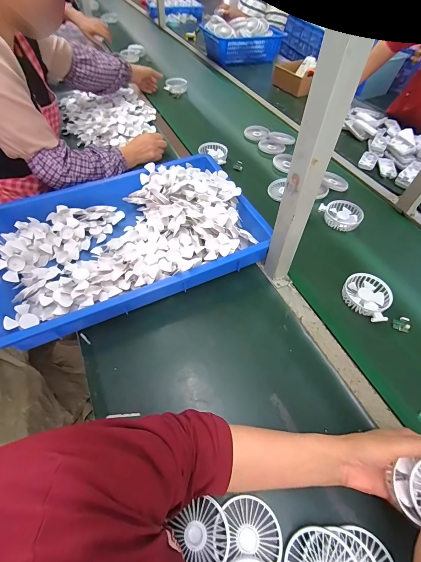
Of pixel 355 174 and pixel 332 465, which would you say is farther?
pixel 355 174

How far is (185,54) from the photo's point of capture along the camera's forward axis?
1.442 metres

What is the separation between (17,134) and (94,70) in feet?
1.601

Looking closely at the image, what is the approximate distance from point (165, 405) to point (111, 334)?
0.167 metres

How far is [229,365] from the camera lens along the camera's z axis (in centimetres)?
50.6

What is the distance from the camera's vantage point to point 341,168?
0.828m

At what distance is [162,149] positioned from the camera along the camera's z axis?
84.6 cm

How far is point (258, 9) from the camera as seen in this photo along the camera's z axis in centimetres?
160.3

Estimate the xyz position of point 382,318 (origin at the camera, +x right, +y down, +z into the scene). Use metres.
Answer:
(0.327, 0.072, 0.519)

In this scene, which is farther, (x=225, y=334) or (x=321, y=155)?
(x=225, y=334)

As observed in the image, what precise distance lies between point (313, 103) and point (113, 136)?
29.46 inches

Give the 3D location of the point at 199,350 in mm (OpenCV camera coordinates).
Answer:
(-21, 132, 517)

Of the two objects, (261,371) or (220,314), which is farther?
(220,314)

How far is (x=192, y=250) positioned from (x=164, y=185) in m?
0.222

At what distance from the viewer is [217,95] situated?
3.792 ft

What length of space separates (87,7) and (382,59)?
165.5 centimetres

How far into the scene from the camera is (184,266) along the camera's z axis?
535 millimetres

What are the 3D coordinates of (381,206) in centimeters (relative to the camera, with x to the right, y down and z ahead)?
(47.3, -20.6, 75.4)

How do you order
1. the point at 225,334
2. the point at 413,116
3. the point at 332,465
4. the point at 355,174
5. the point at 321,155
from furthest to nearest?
the point at 413,116
the point at 355,174
the point at 225,334
the point at 321,155
the point at 332,465

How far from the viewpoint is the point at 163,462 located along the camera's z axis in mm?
263

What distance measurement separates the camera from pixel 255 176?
843mm

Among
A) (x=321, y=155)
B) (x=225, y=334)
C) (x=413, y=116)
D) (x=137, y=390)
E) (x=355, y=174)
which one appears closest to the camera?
(x=321, y=155)

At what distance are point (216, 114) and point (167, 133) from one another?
229 millimetres
